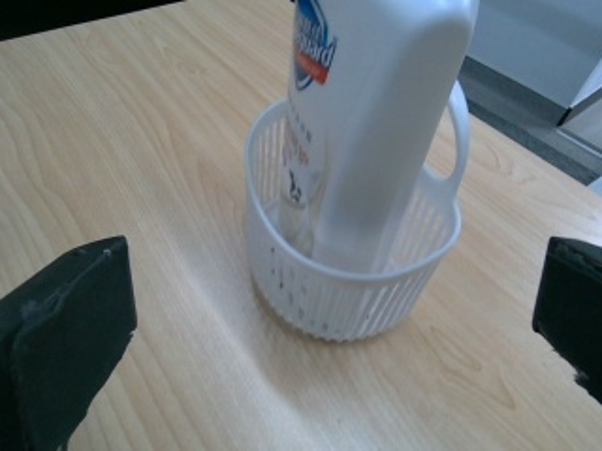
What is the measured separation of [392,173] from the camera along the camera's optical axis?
6.16 inches

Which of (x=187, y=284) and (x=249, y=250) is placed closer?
(x=249, y=250)

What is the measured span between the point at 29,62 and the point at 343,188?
43.2cm

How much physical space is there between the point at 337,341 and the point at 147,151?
0.746 feet

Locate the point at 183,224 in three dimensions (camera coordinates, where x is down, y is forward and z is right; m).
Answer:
(-0.001, 0.302, -0.087)

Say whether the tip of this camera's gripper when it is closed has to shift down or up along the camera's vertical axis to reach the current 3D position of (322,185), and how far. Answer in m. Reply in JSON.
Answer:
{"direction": "up", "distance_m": 0.023}

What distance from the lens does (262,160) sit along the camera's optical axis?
0.779 feet

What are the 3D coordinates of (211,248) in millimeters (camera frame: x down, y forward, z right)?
(17, 290, -63)

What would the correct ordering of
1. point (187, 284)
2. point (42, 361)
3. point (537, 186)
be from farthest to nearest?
point (537, 186), point (187, 284), point (42, 361)

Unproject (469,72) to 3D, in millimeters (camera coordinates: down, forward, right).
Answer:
(-586, 1561, 644)

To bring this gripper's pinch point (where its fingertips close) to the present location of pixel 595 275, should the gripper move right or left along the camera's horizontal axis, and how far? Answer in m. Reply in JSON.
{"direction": "right", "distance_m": 0.045}

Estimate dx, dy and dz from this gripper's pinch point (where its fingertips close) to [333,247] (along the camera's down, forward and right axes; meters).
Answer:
(0.004, 0.081, 0.008)

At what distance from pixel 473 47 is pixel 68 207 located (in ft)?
5.217

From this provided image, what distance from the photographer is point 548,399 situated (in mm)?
239

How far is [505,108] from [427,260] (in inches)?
60.02

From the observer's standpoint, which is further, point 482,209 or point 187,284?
point 482,209

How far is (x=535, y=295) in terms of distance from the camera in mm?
283

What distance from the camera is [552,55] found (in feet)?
4.379

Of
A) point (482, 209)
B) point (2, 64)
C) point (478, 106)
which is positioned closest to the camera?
point (482, 209)

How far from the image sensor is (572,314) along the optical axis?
7.8 centimetres

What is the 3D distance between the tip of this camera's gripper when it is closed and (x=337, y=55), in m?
0.066

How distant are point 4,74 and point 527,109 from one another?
155.8 centimetres

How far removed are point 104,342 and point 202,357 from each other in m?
0.175

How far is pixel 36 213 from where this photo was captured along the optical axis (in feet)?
0.985

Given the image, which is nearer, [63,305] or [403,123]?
[63,305]

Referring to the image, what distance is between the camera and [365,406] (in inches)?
8.99

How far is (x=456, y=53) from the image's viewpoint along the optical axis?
4.70 inches
